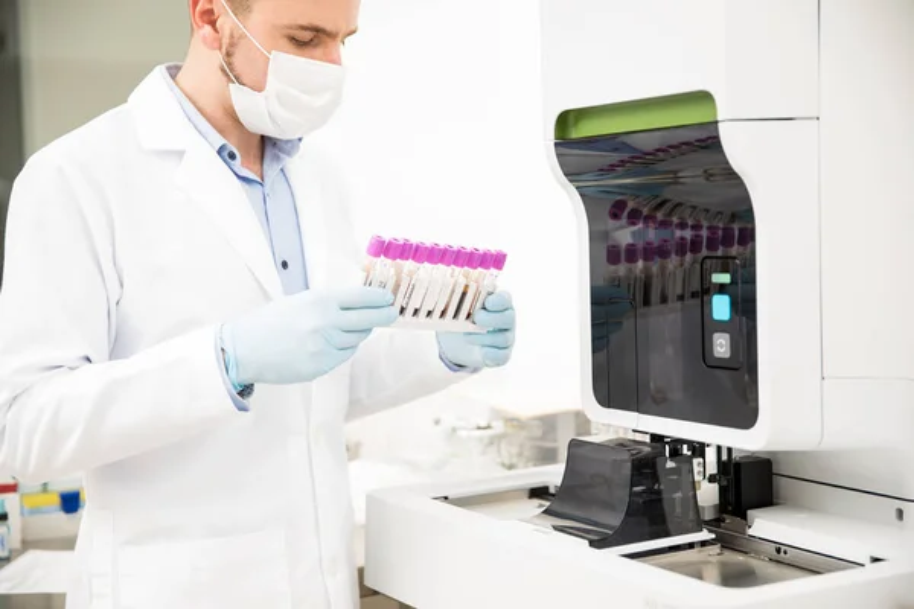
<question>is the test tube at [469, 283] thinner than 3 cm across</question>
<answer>yes</answer>
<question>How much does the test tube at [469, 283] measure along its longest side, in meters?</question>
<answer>0.082</answer>
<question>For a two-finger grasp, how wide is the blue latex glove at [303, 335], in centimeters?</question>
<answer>9.5</answer>
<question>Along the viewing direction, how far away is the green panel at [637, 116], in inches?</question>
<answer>71.0</answer>
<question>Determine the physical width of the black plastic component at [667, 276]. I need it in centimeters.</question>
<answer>18.6</answer>
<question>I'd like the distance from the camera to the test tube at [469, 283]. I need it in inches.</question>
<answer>75.1</answer>
